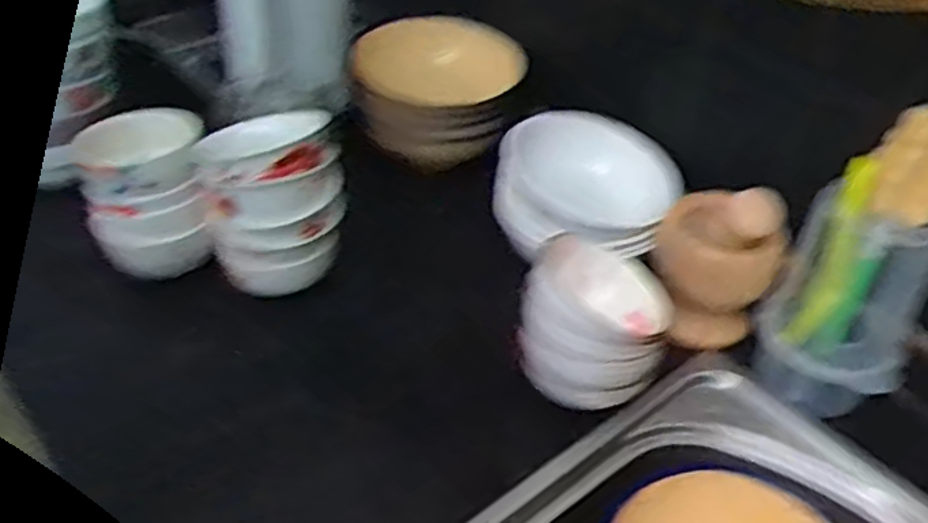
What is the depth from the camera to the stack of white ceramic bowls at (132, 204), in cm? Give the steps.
Edge pixels: (141, 108), (140, 278)
Physical size across the view ≈ 15.2 cm
Size in the image = sqrt((141 - 140)^2 + (278 - 108)^2) = 170 px
Focal length ≈ 830 px
Distance = focal length * physical size / size in the image = 830 * 15.2 / 170 = 74.2 cm
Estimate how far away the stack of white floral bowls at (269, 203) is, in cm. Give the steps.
Edge pixels: (269, 114), (269, 296)
Physical size across the view ≈ 16.2 cm
Size in the image = 296 - 114 = 182 px
Distance = focal length * physical size / size in the image = 830 * 16.2 / 182 = 73.9 cm
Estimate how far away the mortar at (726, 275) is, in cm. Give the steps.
Edge pixels: (717, 189), (717, 349)
Physical size across the view ≈ 14.0 cm
Size in the image = 349 - 189 = 160 px
Distance = focal length * physical size / size in the image = 830 * 14.0 / 160 = 72.6 cm
